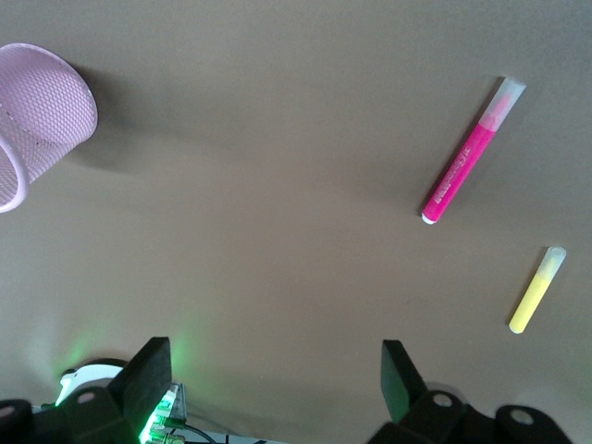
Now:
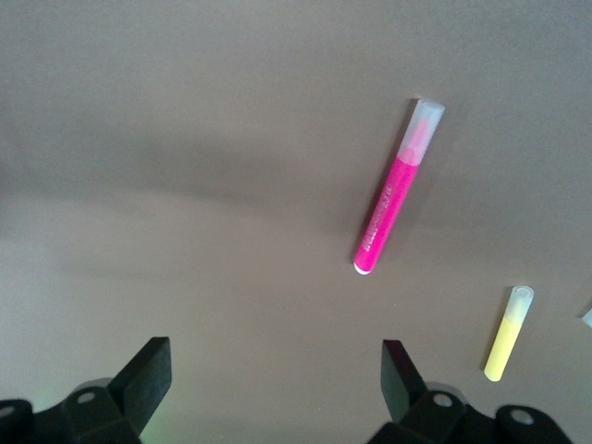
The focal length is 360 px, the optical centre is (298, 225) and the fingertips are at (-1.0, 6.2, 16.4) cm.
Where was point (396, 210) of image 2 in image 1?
[469, 169]
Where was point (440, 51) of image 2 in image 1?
[531, 39]
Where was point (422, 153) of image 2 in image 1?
[501, 121]
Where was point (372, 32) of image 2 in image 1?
[479, 20]
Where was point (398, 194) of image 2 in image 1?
[474, 155]
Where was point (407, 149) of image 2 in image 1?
[489, 117]
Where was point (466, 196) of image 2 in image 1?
[526, 162]
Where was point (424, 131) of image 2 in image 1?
[506, 103]
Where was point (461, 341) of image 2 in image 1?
[495, 295]
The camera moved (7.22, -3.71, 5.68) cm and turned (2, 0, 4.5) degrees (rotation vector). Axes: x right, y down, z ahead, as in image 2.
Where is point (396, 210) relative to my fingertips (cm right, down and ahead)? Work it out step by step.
Same point in image 1: (469, 169)
Lens distortion: small
Corrected for the turn = (469, 169) rotated by (-2, 0, -4.5) degrees = (464, 169)
Parallax in x = 464 - 396 = 68 px
Pixels from centre = 464 - 298 = 166 px
Depth = (focal length × move right - pixels from centre × move ahead) / parallax = (360 × 7.22 - 166 × 5.68) / 68 = (2599.2 - 942.88) / 68 = 1656.32 / 68 = 24.4 cm
Right of the camera = (x - centre x) × depth / focal length = (396 - 298) × 24.4 / 360 = 6.6 cm
Down from the camera = (y - centre y) × depth / focal length = (210 - 225) × 24.4 / 360 = -1.0 cm
From the fingertips = (right, down, depth) - fingertips = (6.6, -1.0, 24.4) - (-1.0, 6.2, 16.4) = (7.6, -7.2, 8.0) cm
Between the fingers? no
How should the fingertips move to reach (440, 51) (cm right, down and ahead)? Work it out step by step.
Same point in image 1: (531, 39)
Lens distortion: small
Corrected for the turn = (531, 39) rotated by (-2, 0, -4.5) degrees = (512, 37)
Parallax in x = 512 - 440 = 72 px
Pixels from centre = 512 - 298 = 214 px
Depth = (focal length × move right - pixels from centre × move ahead) / parallax = (360 × 7.22 - 214 × 5.68) / 72 = (2599.2 - 1215.52) / 72 = 1383.68 / 72 = 19.2 cm
Right of the camera ≈ 7.7 cm
Down from the camera ≈ -9.4 cm
From the fingertips = (right, down, depth) - fingertips = (7.7, -9.4, 19.2) - (-1.0, 6.2, 16.4) = (8.7, -15.6, 2.8) cm
Between the fingers? no
